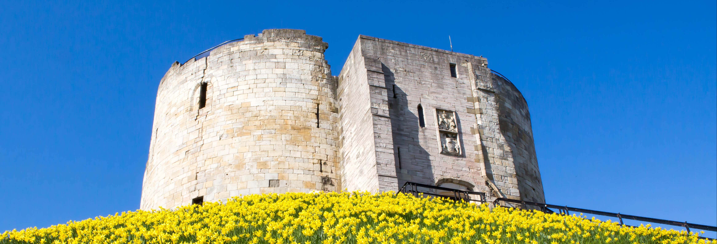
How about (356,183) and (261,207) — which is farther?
(356,183)

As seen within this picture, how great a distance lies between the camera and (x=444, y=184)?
56.5 feet

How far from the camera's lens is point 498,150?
60.7 feet

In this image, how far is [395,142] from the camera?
17281 mm

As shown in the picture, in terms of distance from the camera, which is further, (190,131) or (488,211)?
(190,131)

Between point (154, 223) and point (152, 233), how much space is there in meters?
1.63

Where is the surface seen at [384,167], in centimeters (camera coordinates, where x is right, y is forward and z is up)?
(67, 1617, -117)

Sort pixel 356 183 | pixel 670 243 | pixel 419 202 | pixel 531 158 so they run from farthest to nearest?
pixel 531 158, pixel 356 183, pixel 419 202, pixel 670 243

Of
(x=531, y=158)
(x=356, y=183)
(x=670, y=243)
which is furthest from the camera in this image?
(x=531, y=158)

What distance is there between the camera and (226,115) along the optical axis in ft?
63.1

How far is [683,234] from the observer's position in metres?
11.6

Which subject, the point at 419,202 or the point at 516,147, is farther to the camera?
the point at 516,147

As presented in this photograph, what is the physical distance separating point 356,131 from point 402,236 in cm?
832

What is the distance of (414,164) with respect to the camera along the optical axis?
17078 millimetres

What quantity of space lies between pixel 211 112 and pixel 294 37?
3.79 metres

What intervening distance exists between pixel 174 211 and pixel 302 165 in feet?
16.0

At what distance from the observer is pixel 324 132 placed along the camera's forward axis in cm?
1930

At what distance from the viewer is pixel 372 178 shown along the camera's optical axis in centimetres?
1617

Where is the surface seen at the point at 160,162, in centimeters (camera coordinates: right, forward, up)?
(-621, 1998, -128)

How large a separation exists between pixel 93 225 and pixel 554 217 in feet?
28.5

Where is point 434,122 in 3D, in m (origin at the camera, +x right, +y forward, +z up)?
(2.18, 18.30, -0.02)

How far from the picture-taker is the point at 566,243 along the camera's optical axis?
1019 centimetres

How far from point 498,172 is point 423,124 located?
8.29 ft
